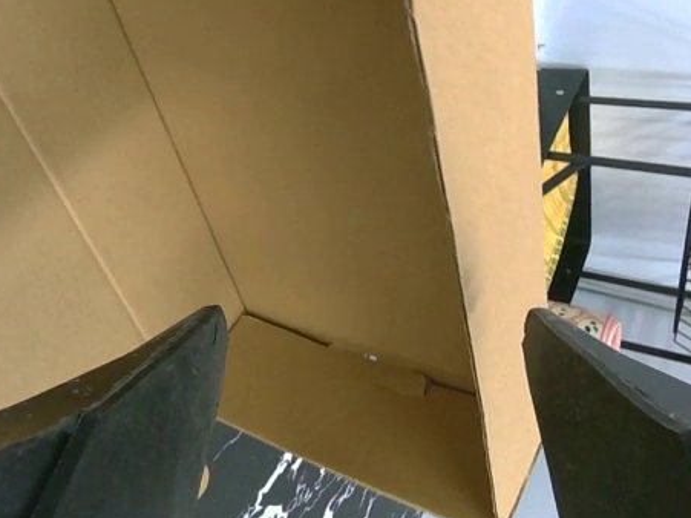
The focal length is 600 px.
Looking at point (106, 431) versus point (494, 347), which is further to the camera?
point (494, 347)

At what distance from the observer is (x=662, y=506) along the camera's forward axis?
7.3 centimetres

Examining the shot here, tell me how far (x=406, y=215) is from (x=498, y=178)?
0.076 meters

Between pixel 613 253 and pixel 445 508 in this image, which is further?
pixel 613 253

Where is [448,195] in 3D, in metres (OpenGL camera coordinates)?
(0.023, 0.014, -0.133)

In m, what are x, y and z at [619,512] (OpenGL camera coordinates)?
(0.040, -0.037, -0.087)

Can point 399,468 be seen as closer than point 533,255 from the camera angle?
No

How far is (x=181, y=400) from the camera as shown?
115mm

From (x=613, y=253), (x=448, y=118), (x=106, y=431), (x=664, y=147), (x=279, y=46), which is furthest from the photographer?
(x=613, y=253)

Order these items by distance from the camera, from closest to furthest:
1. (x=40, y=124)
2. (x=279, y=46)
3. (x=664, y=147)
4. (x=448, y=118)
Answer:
(x=448, y=118)
(x=279, y=46)
(x=40, y=124)
(x=664, y=147)

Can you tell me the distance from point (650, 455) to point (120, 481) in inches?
2.90

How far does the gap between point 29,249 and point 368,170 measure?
139 millimetres

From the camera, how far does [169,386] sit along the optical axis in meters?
0.108

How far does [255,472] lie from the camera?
1.302 ft

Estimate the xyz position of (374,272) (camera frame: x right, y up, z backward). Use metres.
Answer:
(0.013, -0.005, -0.263)

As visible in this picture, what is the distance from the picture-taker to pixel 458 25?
0.123m

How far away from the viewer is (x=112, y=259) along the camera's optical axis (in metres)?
0.277

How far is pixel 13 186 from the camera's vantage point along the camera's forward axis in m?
0.234

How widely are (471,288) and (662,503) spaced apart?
0.085 meters

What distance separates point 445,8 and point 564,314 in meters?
0.566

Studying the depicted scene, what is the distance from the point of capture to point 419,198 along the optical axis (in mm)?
219

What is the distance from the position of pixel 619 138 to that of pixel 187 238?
55.5 cm

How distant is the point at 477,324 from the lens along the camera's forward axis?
0.163 m
